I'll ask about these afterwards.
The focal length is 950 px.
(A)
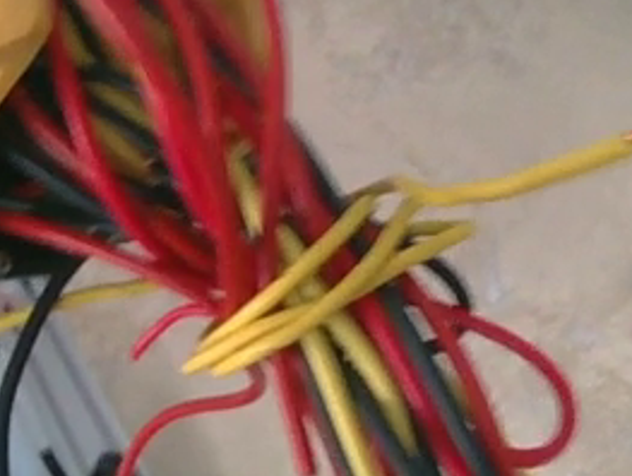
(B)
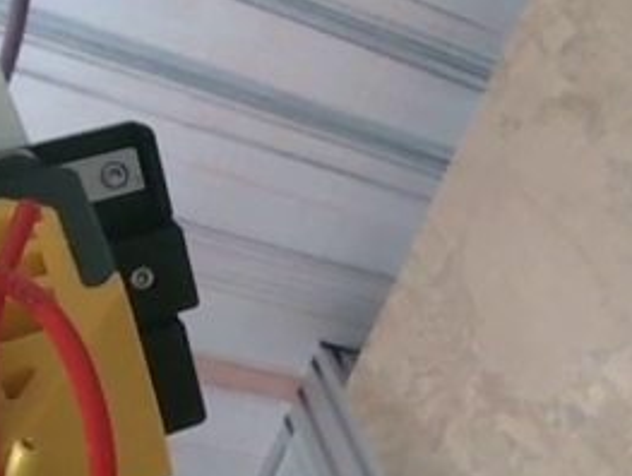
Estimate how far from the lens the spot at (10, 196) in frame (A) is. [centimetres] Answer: Around 18.6 centimetres
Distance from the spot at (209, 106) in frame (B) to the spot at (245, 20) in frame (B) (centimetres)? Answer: Around 6.7 centimetres
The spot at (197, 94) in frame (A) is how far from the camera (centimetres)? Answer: Around 13.7 centimetres
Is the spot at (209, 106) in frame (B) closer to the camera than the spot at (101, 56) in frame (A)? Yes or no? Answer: No
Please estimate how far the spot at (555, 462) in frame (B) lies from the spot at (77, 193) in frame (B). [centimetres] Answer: Around 38.6 centimetres
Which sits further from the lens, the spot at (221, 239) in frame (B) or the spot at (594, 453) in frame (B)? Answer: The spot at (221, 239) in frame (B)
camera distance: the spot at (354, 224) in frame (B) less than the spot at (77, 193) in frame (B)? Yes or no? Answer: No
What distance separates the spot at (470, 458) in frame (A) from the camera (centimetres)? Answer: Around 13.0 centimetres
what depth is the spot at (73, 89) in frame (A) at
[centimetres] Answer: Around 14.4 centimetres
